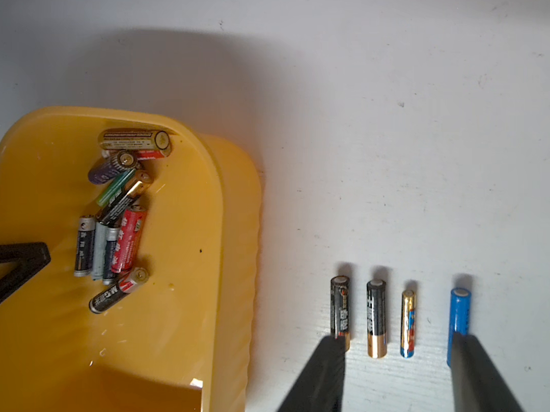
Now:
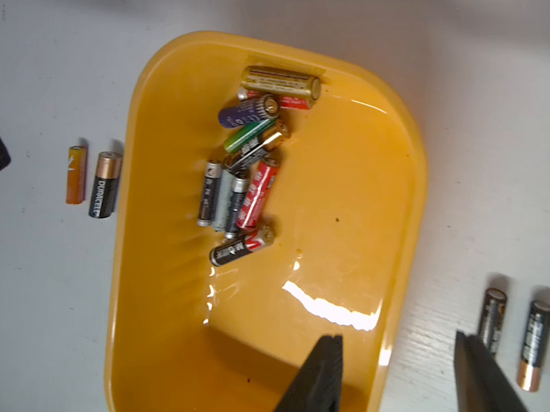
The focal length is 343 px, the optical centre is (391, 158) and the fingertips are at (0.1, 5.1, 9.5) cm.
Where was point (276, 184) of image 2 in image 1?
[145, 227]
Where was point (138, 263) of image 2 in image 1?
[11, 317]
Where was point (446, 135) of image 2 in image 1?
[282, 153]
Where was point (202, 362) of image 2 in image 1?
[89, 403]
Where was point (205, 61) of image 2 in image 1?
[61, 130]
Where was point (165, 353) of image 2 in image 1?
[48, 397]
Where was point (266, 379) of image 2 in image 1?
out of view
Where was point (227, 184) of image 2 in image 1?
[102, 235]
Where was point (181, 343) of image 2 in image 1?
[65, 389]
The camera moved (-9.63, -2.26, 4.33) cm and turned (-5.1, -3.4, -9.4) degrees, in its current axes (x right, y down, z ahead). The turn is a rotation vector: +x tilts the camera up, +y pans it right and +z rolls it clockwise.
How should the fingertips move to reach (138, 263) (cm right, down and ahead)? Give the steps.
Match in image 1: (11, 317)
Lens distortion: small
With the camera's turn undone = (11, 317) rotated by (5.1, 3.4, 9.4) degrees = (47, 217)
Shift in x = 47 - 138 = -91 px
Pixels from centre = 47 - 391 = -344 px
Depth = (focal length * move right - pixels from centre * move ahead) / shift = (343 * (-9.63) - (-344) * 4.33) / (-91) = (-3303.09 - (-1489.52)) / (-91) = -1813.57 / (-91) = 19.9 cm
Right of the camera ~ -14.7 cm
Down from the camera ~ 5.7 cm
From the fingertips = (right, down, depth) - fingertips = (-14.7, 5.7, 19.9) - (0.1, 5.1, 9.5) = (-14.8, 0.6, 10.4) cm
Would closing now pinch that exact spot? no
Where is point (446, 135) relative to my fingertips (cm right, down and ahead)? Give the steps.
Match in image 1: (282, 153)
Lens distortion: small
With the camera's turn undone = (282, 153) rotated by (5.1, 3.4, 9.4) degrees = (308, 107)
Shift in x = 308 - 446 = -138 px
Pixels from centre = 308 - 391 = -83 px
Depth = (focal length * move right - pixels from centre * move ahead) / shift = (343 * (-9.63) - (-83) * 4.33) / (-138) = (-3303.09 - (-359.39)) / (-138) = -2943.7 / (-138) = 21.3 cm
Right of the camera = (x - centre x) * depth / focal length = (446 - 391) * 21.3 / 343 = 3.4 cm
Down from the camera = (y - centre y) * depth / focal length = (135 - 158) * 21.3 / 343 = -1.4 cm
From the fingertips = (right, down, depth) - fingertips = (3.4, -1.4, 21.3) - (0.1, 5.1, 9.5) = (3.3, -6.5, 11.8) cm
Would closing now pinch that exact spot? no
